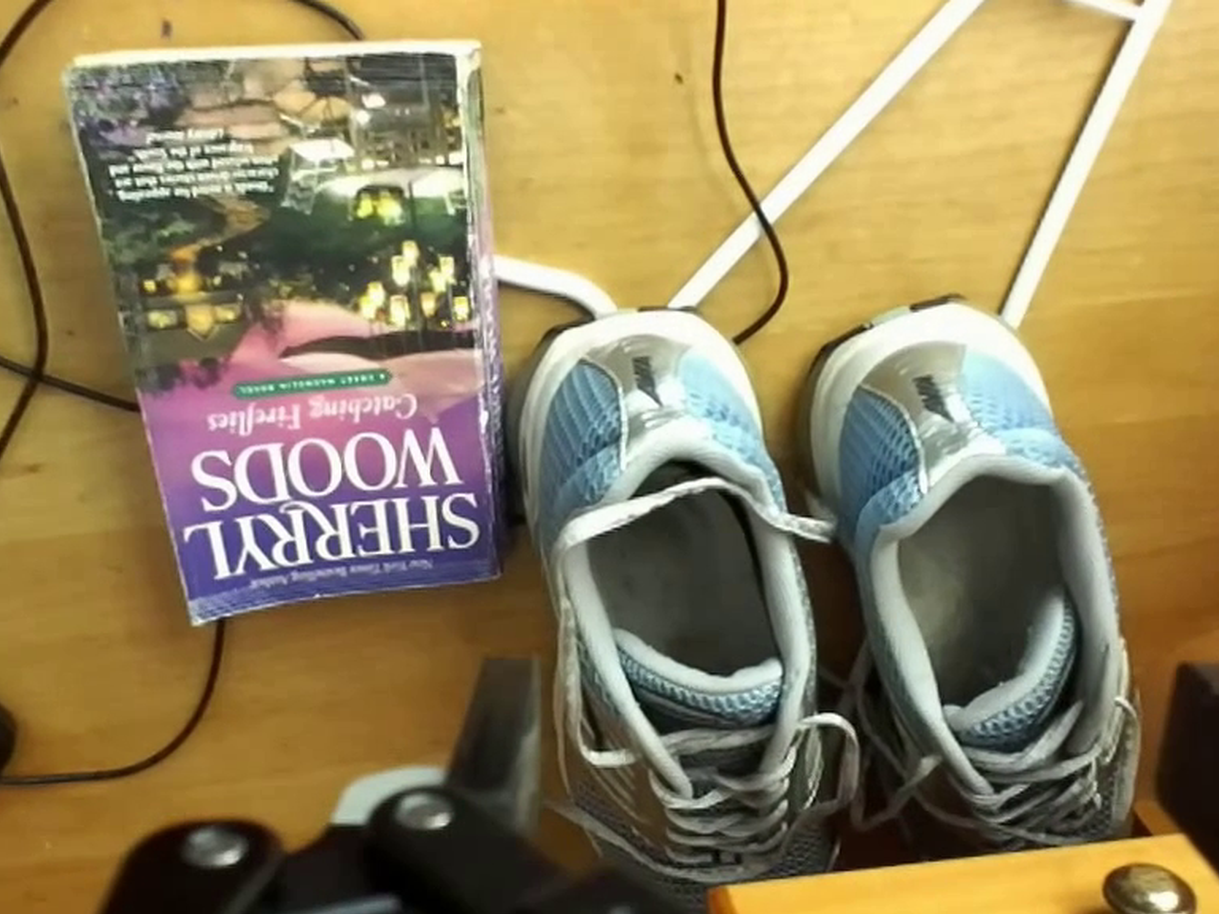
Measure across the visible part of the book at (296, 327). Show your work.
Physical size ≈ 10.9 cm
Endpoints: (124, 340), (495, 314)
Apparent size = √((495 - 124)² + (340 - 314)²) = 372 px
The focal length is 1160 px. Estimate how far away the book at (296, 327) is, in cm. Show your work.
Depth = focal length × physical size / apparent size = 1160 × 10.9 / 372 = 34.0 cm
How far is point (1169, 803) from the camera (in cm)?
15.8
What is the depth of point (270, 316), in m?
0.35
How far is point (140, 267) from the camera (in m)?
0.33
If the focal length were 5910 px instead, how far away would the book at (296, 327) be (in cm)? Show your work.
Depth = focal length × physical size / apparent size = 5910 × 10.9 / 372 = 173.2 cm
